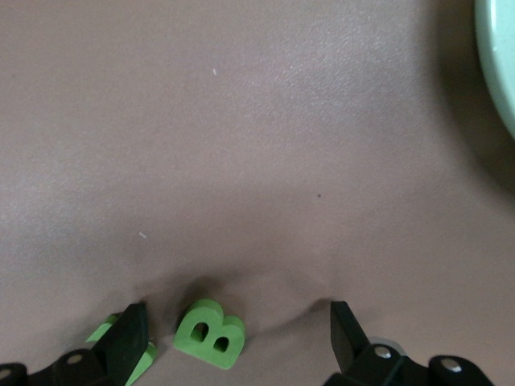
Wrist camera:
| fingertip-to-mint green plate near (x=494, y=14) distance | 165 mm |
